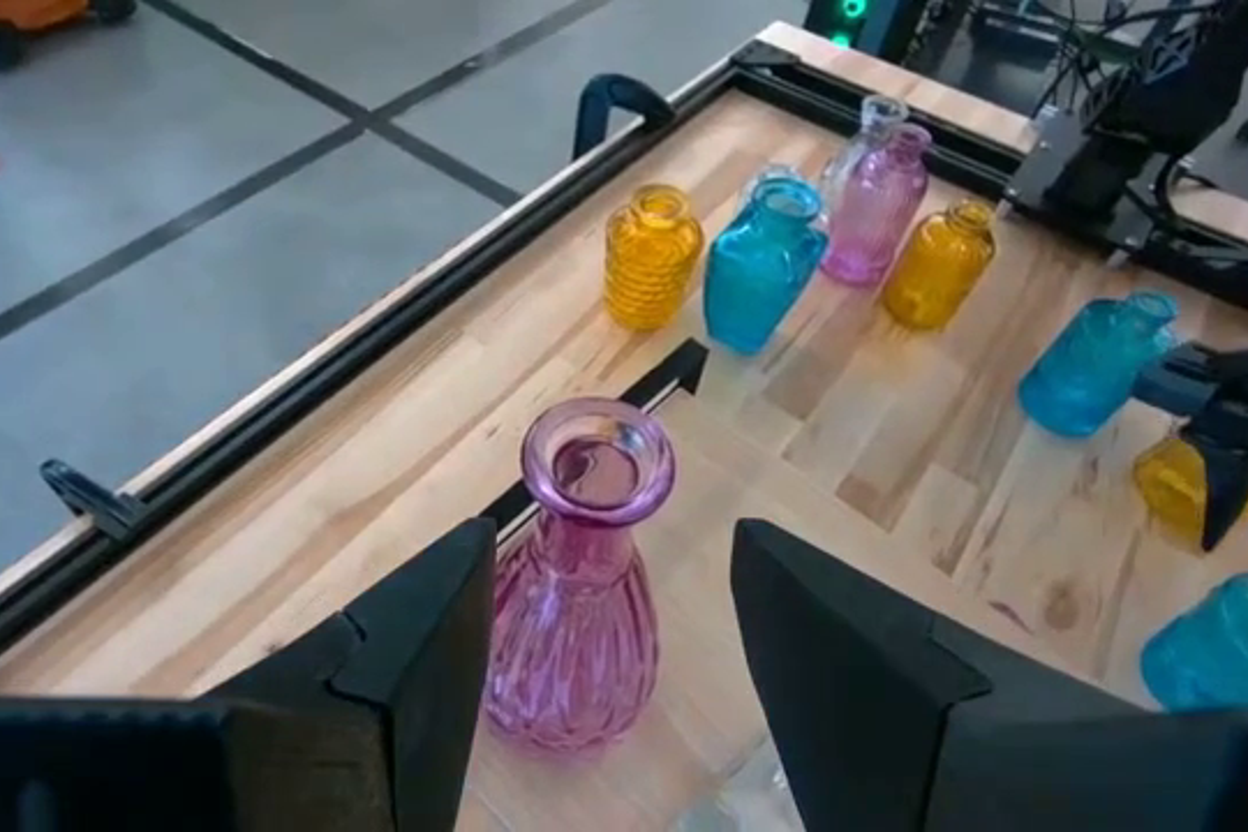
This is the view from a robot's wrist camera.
**What is the true length of the amber-yellow vase @ column 652, row 255, not its size in pixels, in mm?**
Somewhere around 107 millimetres.

**Could you tell me whether the flared lip @ column 627, row 511 would fit into a gap 72 millimetres wide?**
yes

**Determine whether the amber-yellow vase @ column 652, row 255 is narrower than 30 millimetres.**
no

**between the amber-yellow vase @ column 652, row 255 and the flared lip @ column 627, row 511 which is further from camera**
The amber-yellow vase, by depth.

**How far do you reckon the amber-yellow vase @ column 652, row 255 is from the flared lip @ column 627, row 511, in mm?**
Approximately 405 millimetres.

**From the camera, how far is the tall pink ribbed vase @ column 576, row 650, in mm?**
Roughly 212 millimetres.

